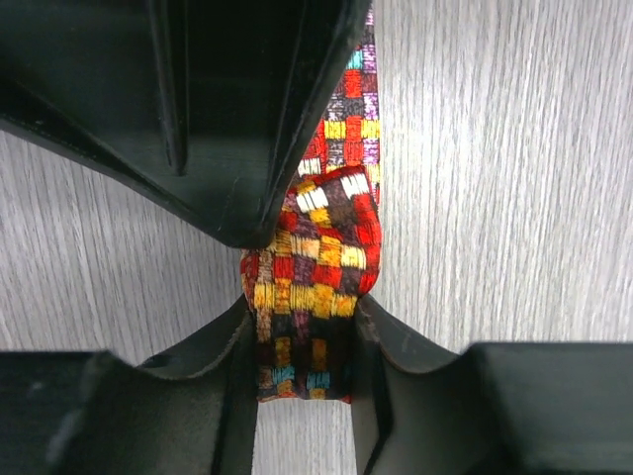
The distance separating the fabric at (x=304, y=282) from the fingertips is 0.04 m.
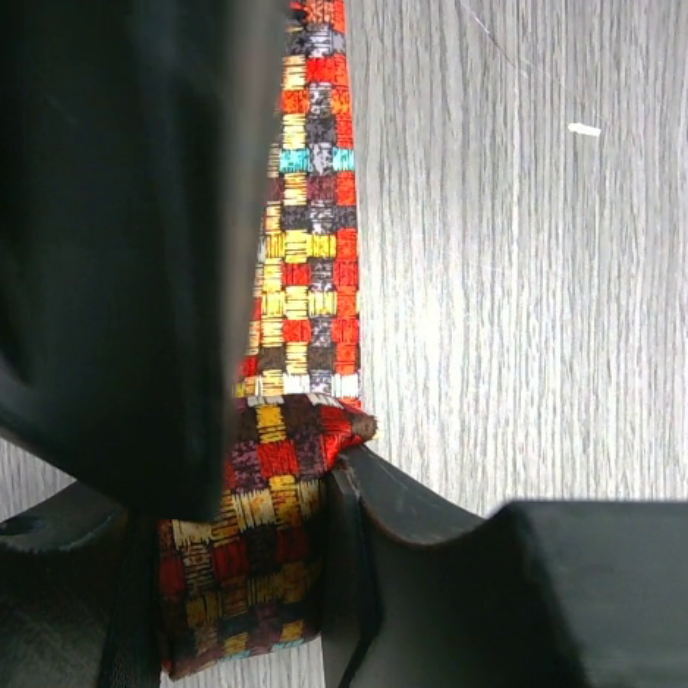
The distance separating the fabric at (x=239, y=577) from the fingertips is 0.05 m.
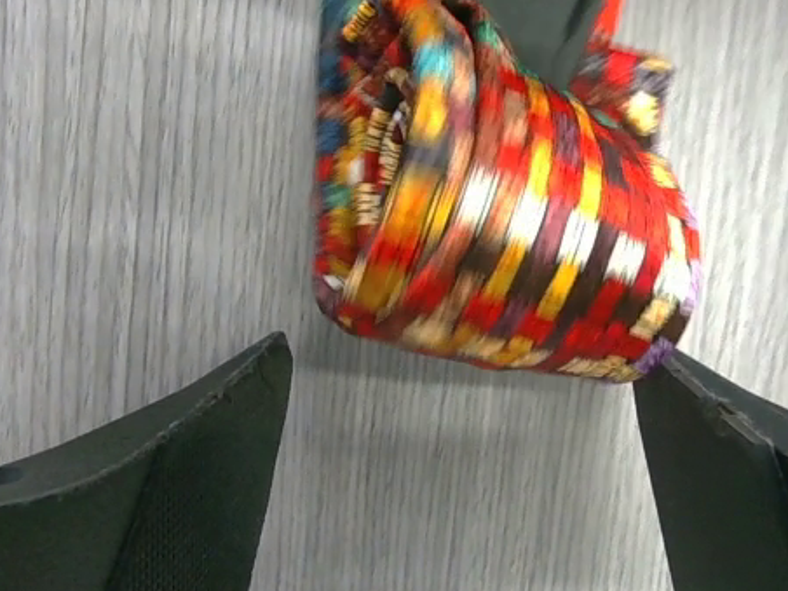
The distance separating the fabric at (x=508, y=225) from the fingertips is 0.05 m.
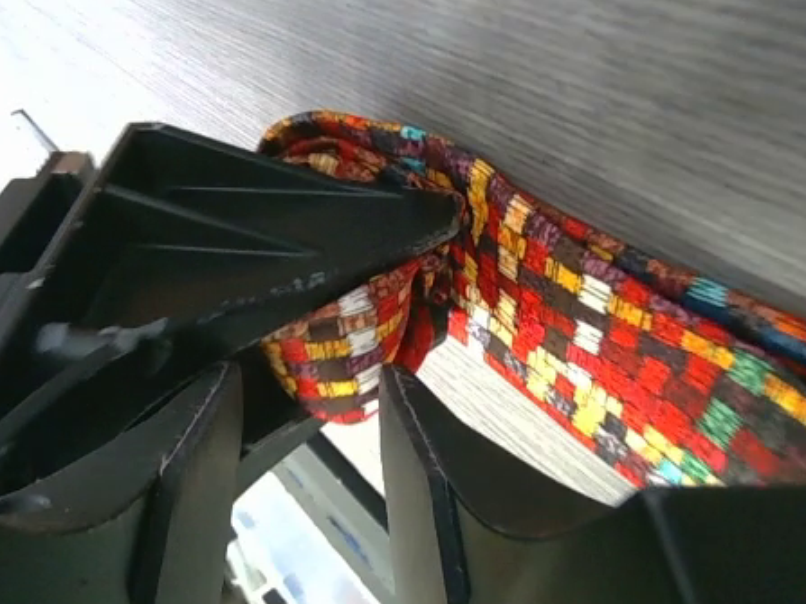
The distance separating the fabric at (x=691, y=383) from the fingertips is 0.07 m.
